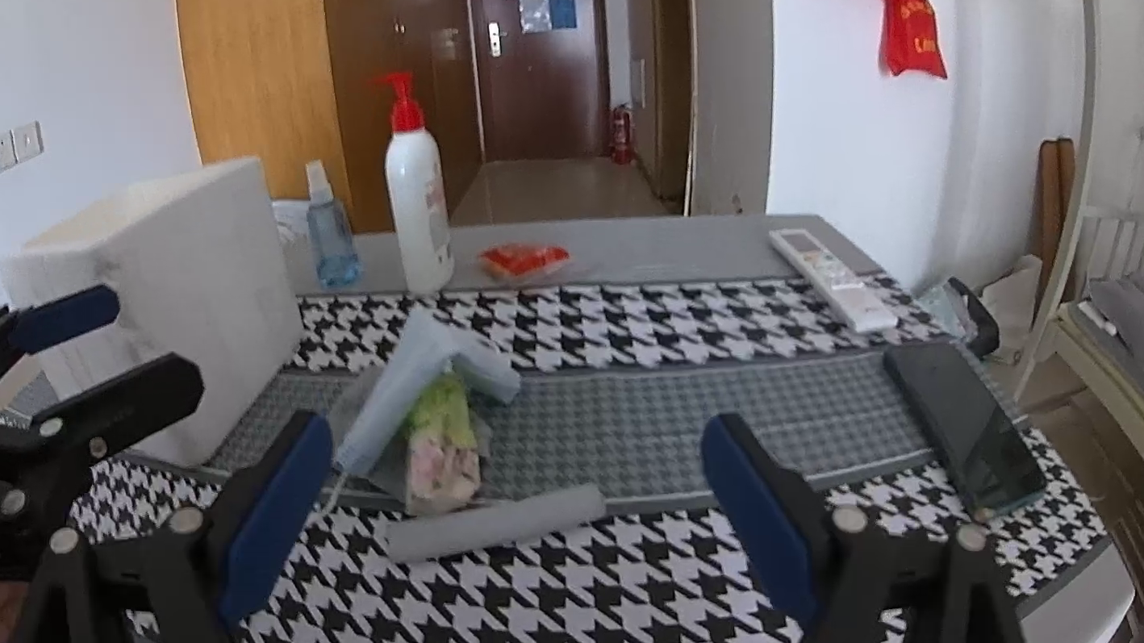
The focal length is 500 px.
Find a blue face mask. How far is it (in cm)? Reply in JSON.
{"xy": [407, 386], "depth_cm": 23.5}
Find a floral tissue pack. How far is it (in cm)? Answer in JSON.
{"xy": [443, 446], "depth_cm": 23.3}
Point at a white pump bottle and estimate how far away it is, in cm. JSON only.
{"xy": [419, 208], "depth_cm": 40.9}
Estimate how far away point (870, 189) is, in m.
1.208
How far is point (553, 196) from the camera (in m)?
3.033
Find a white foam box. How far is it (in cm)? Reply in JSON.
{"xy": [169, 297], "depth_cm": 23.7}
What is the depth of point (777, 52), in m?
1.078
